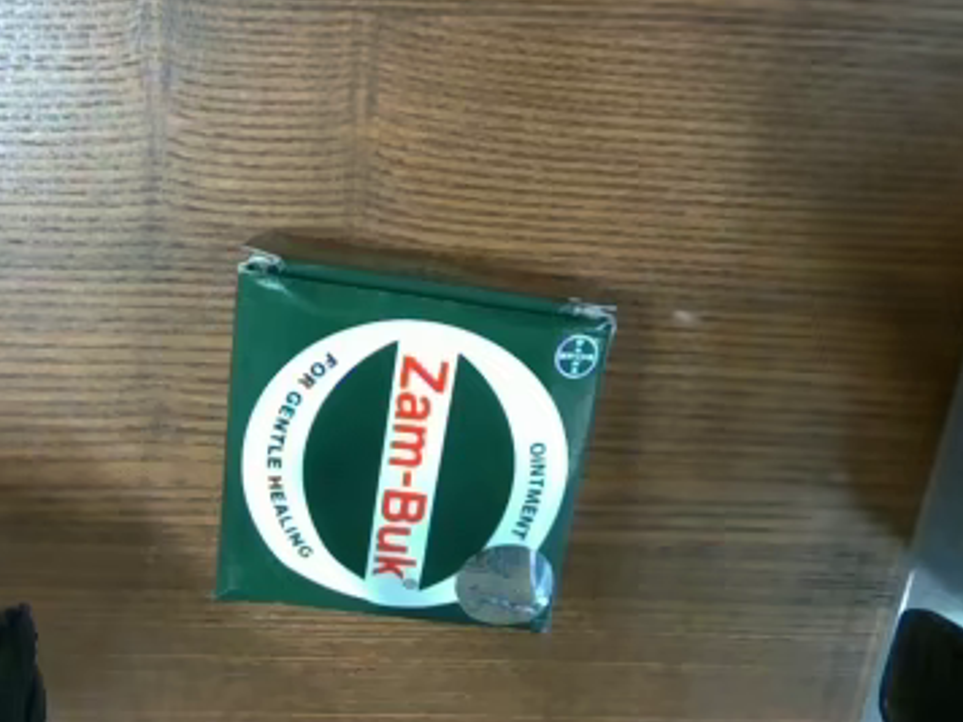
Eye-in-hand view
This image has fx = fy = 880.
What width must the gripper clear to close on the green box? Tell me briefly.
Answer: Maybe 0.060 m.
What distance separates the green box from the camera? Tell me briefly.
Answer: 0.145 m from the camera.
